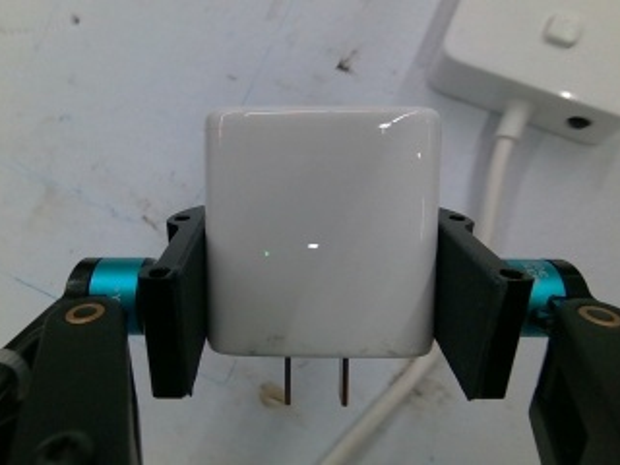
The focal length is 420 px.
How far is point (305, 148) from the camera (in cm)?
8.7
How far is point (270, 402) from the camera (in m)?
0.196
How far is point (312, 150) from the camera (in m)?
0.087
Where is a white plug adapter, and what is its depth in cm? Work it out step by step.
Pixel: (324, 173)
Endpoints: (319, 354), (324, 108)
Apparent span = sqrt((324 - 319)^2 + (354 - 108)^2) = 246 px
True span ≈ 5.2 cm
Distance from the camera = focal length * true span / apparent span = 420 * 5.2 / 246 = 8.9 cm
